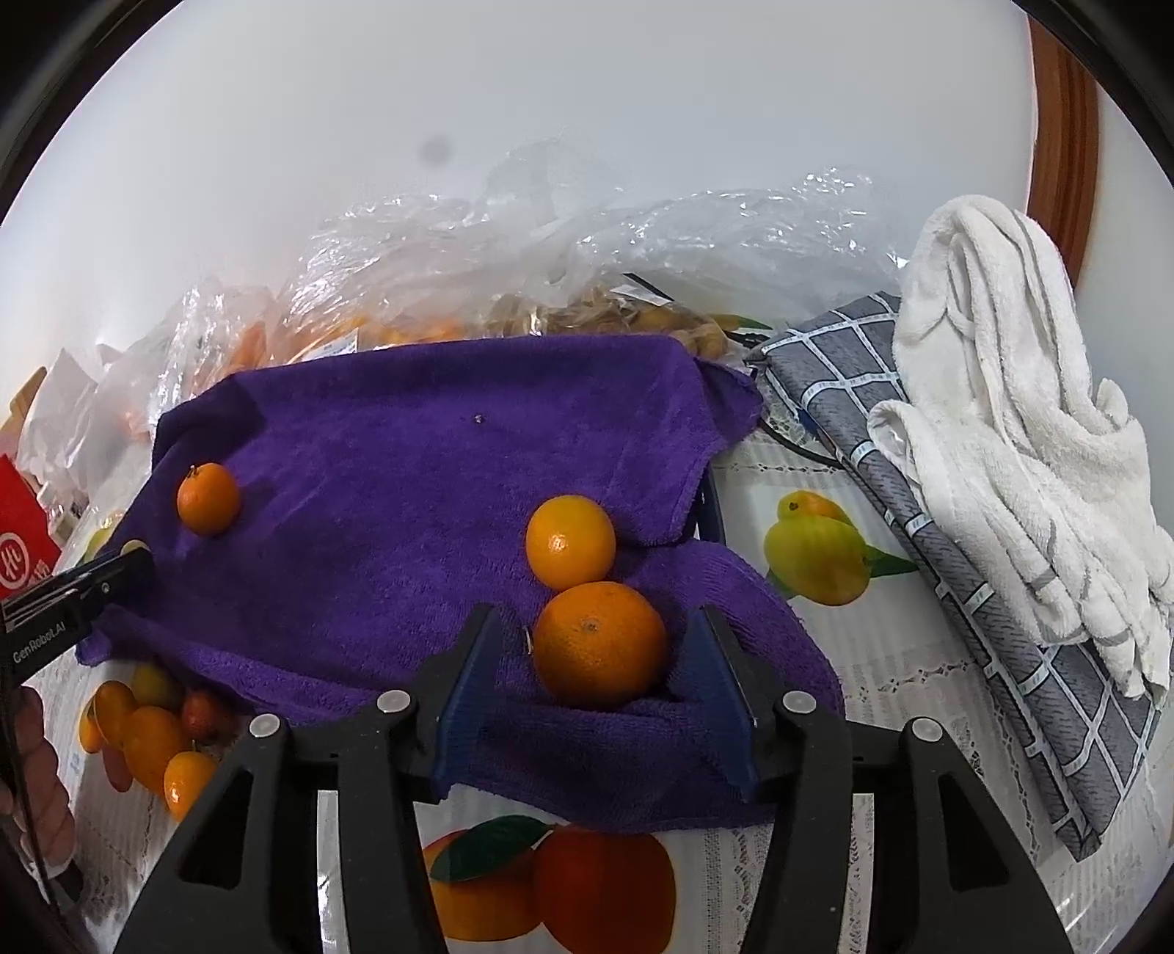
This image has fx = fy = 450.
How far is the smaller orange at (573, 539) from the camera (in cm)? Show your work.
True size ≈ 3.2 cm
Opposite edges: (525, 554), (613, 528)
Size in the image = sqrt((613 - 525)^2 + (554 - 528)^2) = 92 px
Distance from the camera = focal length * true size / size in the image = 450 * 3.2 / 92 = 15.7 cm
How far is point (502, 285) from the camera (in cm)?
25.8
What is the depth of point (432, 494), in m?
0.206
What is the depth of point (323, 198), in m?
0.269
